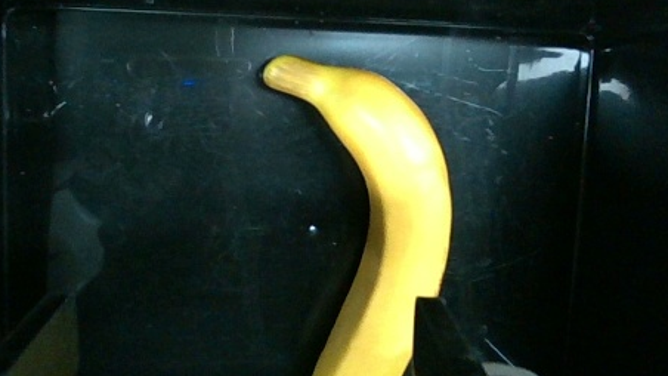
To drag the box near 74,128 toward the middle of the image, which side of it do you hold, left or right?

right

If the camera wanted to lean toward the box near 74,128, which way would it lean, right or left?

left

